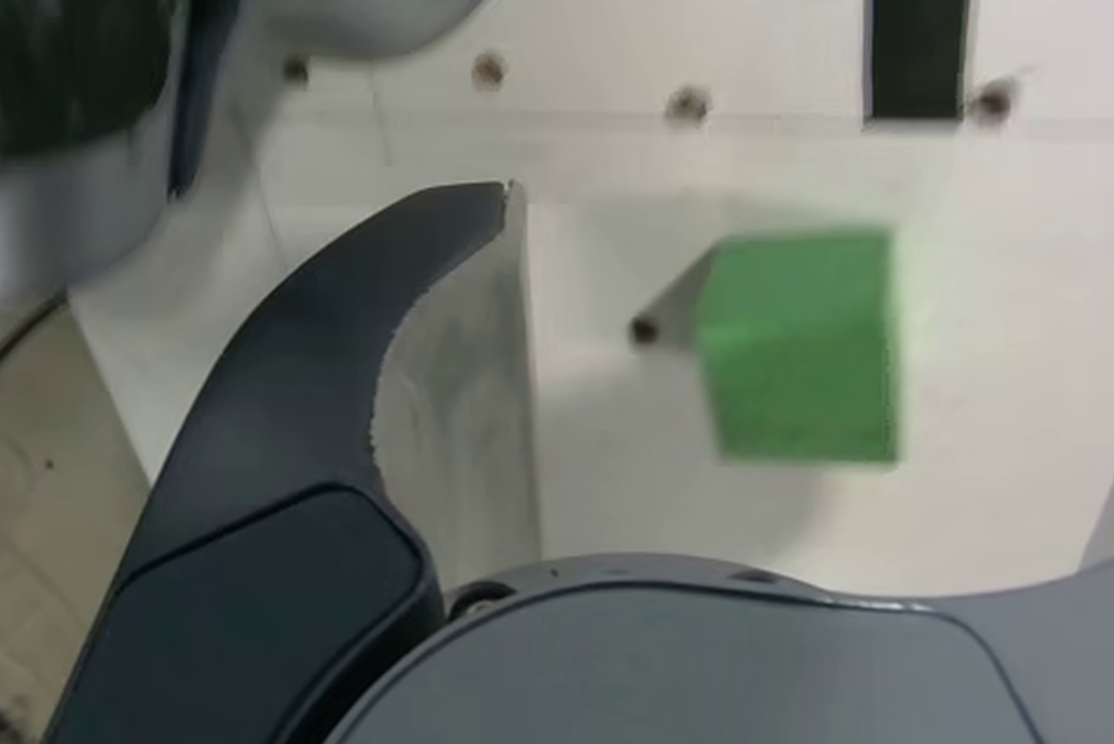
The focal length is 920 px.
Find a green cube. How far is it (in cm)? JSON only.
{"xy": [800, 348], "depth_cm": 19.5}
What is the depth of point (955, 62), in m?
0.192
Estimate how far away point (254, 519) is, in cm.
7.3
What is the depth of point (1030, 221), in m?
0.204
